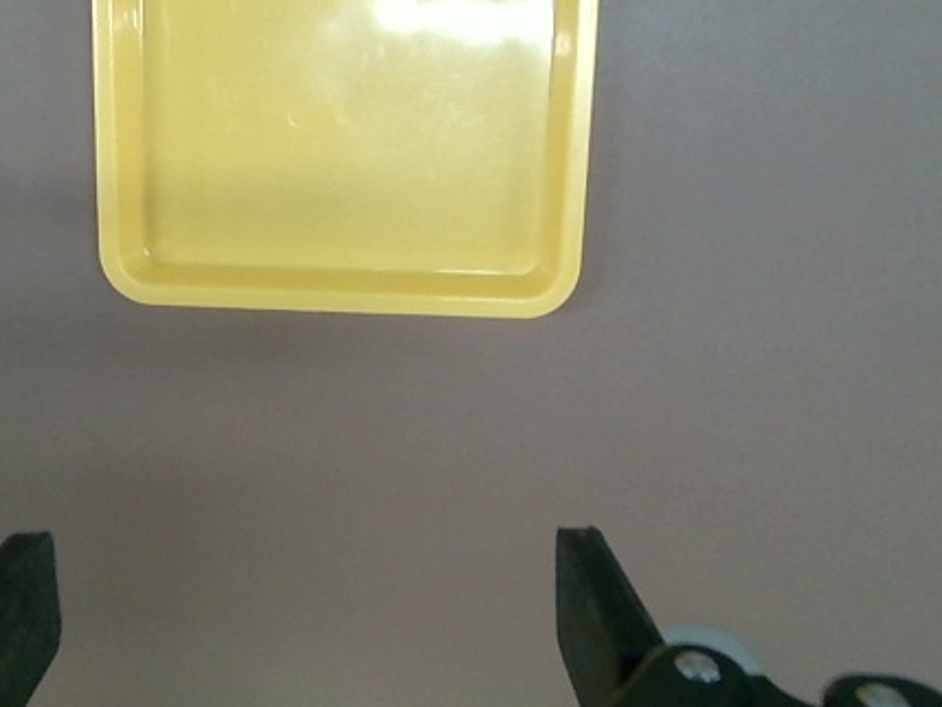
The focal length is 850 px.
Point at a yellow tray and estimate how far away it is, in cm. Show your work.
Pixel: (345, 99)
Endpoints: (98, 107), (590, 118)
Size in pixels = √((590 - 98)² + (118 - 107)²) = 492 px
True size ≈ 33.0 cm
Distance = focal length × true size / size in pixels = 850 × 33.0 / 492 = 57.0 cm
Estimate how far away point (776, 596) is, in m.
0.636
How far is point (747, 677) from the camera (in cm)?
10.2
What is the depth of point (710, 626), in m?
0.643
